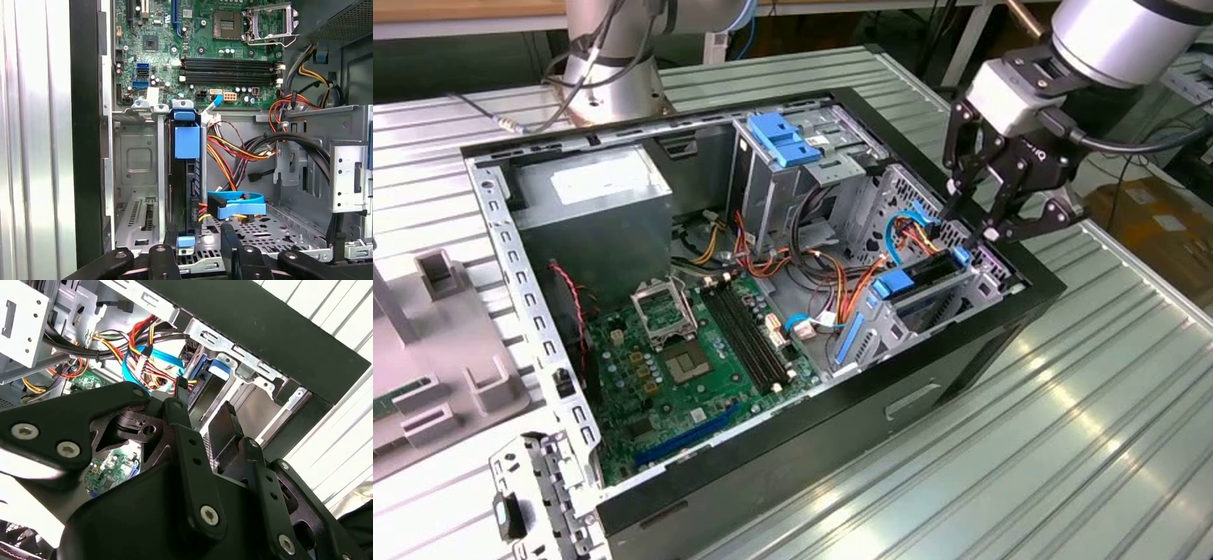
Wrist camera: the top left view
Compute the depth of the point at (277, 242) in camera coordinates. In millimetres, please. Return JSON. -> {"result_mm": 234}
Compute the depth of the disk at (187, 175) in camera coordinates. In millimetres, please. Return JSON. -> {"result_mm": 196}
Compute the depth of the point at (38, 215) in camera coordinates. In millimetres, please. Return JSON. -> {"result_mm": 328}
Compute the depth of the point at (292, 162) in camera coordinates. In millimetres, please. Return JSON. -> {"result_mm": 309}
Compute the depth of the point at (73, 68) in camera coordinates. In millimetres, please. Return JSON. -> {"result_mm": 161}
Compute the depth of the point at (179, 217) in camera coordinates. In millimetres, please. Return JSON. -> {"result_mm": 197}
